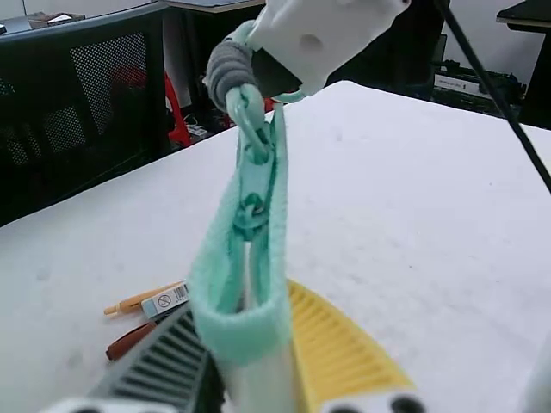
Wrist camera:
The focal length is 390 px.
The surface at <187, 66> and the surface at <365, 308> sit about 203.3 cm from each other.
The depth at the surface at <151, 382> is 8.5 cm.
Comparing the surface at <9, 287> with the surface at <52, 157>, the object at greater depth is the surface at <52, 157>.
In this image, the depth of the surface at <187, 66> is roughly 208.9 cm.
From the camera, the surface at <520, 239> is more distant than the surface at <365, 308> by 5.1 cm.
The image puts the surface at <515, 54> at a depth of 217.2 cm.
